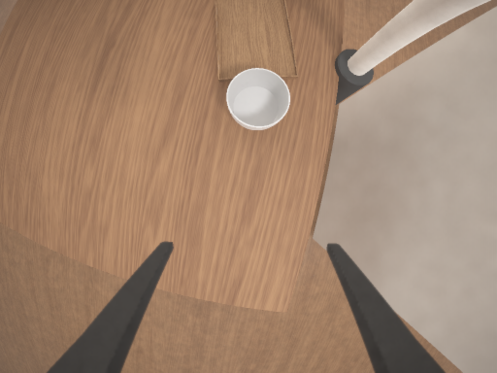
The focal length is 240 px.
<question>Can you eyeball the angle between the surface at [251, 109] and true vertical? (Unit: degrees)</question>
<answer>90</answer>
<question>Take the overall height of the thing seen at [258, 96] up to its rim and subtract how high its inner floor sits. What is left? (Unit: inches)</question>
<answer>2.6</answer>
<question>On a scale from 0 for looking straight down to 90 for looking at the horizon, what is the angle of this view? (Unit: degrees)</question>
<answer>4</answer>
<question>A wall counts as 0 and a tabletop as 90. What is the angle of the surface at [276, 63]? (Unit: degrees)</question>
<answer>90</answer>
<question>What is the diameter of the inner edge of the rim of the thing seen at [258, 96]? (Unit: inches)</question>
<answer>4.1</answer>
